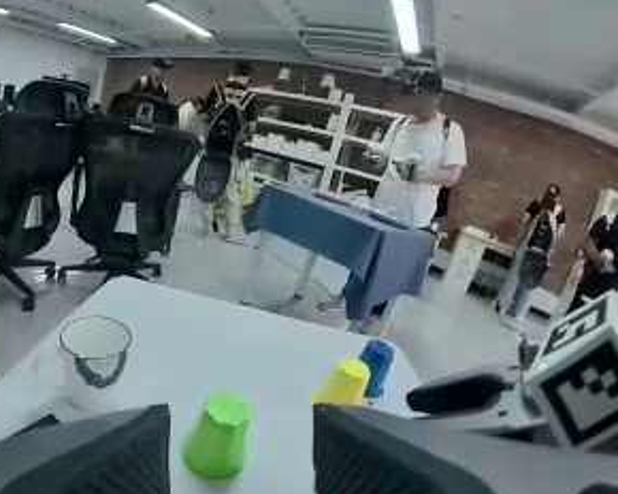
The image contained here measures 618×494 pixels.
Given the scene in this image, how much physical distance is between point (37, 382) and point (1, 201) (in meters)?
1.221

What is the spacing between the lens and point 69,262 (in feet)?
5.641

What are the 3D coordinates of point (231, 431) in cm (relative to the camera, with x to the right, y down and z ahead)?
(-6.7, 17.5, 27.2)

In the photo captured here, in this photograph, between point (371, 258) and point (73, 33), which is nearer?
point (371, 258)

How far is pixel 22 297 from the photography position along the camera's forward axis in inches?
49.01

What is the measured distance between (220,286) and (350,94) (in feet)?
11.011

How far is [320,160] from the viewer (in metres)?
4.529

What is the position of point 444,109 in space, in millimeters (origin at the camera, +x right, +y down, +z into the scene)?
(1970, -1924, 4373)

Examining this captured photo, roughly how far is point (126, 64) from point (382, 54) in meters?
4.624

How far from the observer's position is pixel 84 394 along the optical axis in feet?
0.875

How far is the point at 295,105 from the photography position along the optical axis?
15.485 ft

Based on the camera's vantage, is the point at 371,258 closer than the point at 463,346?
Yes

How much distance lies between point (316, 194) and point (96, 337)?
1693 millimetres

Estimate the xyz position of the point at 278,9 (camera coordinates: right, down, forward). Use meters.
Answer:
(-0.269, -2.986, 3.513)

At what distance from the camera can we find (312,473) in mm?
331

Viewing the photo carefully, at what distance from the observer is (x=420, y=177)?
177.0cm

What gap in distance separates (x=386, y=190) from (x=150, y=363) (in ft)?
5.823

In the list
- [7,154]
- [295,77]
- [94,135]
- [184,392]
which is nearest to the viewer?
[184,392]

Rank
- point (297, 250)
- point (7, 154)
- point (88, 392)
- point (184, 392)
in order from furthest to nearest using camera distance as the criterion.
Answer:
point (297, 250) > point (7, 154) > point (184, 392) > point (88, 392)

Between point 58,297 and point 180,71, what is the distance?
5528 mm

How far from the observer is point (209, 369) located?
0.439 meters

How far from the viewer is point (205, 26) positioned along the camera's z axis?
4.404m

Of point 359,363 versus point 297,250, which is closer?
point 359,363
